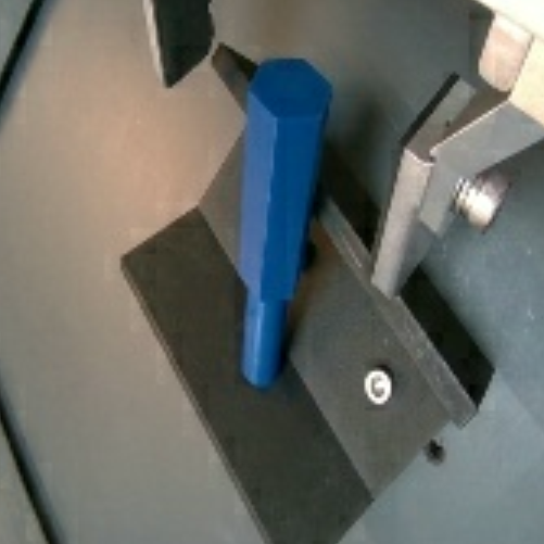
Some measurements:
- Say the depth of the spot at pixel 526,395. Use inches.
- 7.0 in
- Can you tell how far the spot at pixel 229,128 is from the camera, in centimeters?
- 23.1 cm
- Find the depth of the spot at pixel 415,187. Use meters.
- 0.104 m
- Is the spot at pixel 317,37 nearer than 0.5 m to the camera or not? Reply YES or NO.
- YES
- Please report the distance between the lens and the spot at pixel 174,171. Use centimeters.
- 24.6 cm
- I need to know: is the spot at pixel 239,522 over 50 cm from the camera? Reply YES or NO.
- NO
